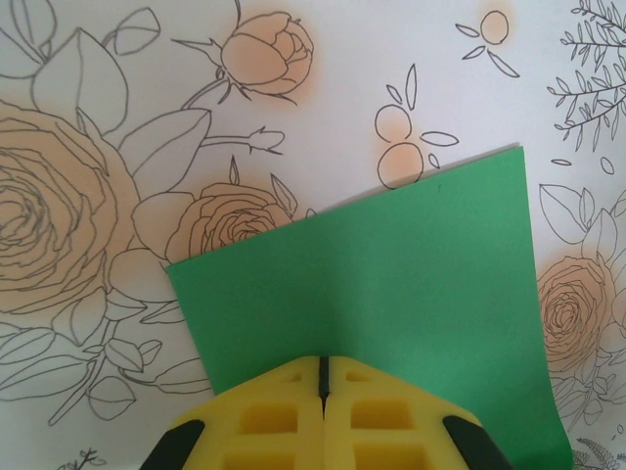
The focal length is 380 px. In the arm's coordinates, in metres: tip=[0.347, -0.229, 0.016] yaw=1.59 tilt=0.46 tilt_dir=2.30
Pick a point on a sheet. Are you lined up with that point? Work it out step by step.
Sheet: at (391, 284)
Going straight down, the gripper lands at: (322, 373)
Gap right in the image ~ 0.018 m
Gap up in the image ~ 0.022 m
Image right, in the arm's axes = (cos(yaw), sin(yaw)) = (cos(1.59), sin(1.59)) = (-0.019, 1.000)
Image up, in the arm's axes = (-sin(yaw), cos(yaw)) = (-1.000, -0.019)
Move = gap right * image right + gap up * image up = 0.018 * (-0.019, 1.000) + 0.022 * (-1.000, -0.019) = (-0.022, 0.018) m
Goal = tip + move = (0.347, -0.229) + (-0.022, 0.018) = (0.325, -0.211) m
Length of the move = sqrt((-0.022)**2 + 0.018**2) = 0.028 m
Lined up (within 0.02 m)? 0.028 >= 0.02, so no
